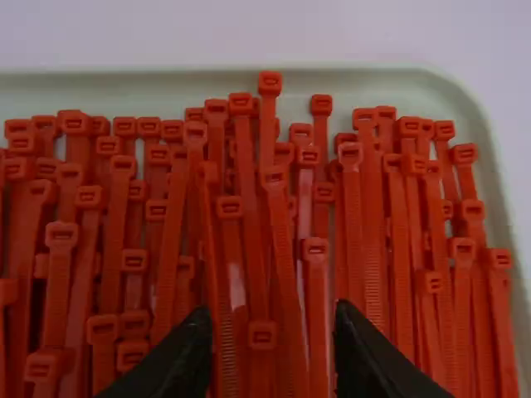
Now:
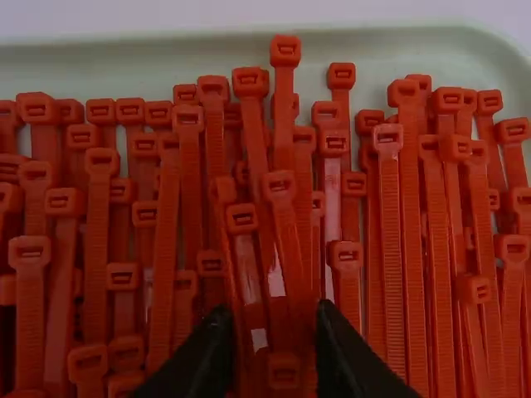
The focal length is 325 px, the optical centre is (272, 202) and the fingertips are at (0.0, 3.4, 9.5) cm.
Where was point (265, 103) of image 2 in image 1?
[255, 123]
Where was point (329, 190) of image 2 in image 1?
[303, 195]
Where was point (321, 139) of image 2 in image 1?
[298, 153]
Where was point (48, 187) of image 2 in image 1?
[79, 185]
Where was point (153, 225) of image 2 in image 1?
[162, 219]
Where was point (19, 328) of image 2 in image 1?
[48, 297]
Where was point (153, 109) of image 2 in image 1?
[168, 126]
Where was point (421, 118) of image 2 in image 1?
[388, 140]
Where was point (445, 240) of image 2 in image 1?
[405, 241]
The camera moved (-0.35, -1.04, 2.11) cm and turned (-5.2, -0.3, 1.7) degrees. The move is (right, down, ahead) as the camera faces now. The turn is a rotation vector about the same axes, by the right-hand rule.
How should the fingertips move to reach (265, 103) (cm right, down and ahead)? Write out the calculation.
In image 1: (255, 123)
Lens distortion: small, but the shift is too small to rely on once the turn is undone
Depth by eye: about 10.6 cm
Right of the camera = (x - centre x) * depth / focal length = (265 - 272) * 10.6 / 325 = -0.2 cm
Down from the camera = (y - centre y) * depth / focal length = (103 - 202) * 10.6 / 325 = -3.2 cm
Offset = (right, down, depth) - fingertips = (-0.2, -3.2, 10.6) - (0.0, 3.4, 9.5) = (-0.2, -6.6, 1.1) cm
Between the fingers? no
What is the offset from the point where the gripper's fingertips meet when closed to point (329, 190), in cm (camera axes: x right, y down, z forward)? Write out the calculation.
In image 1: (303, 195)
Lens distortion: small
Without the rotation = (303, 195) rotated by (5.2, 0.3, -1.7) degrees = (304, 164)
Shift in y = 164 - 190 = -26 px
Pixels from centre = 164 - 202 = -38 px
Depth = (focal length * move down - pixels from centre * move ahead) / shift = (325 * (-1.04) - (-38) * 2.11) / (-26) = (-338 - (-80.18)) / (-26) = -257.82 / (-26) = 9.9 cm
Right of the camera = (x - centre x) * depth / focal length = (329 - 272) * 9.9 / 325 = 1.7 cm
Down from the camera = (y - centre y) * depth / focal length = (190 - 202) * 9.9 / 325 = -0.4 cm
Offset = (right, down, depth) - fingertips = (1.7, -0.4, 9.9) - (0.0, 3.4, 9.5) = (1.7, -3.8, 0.4) cm
Between the fingers? no
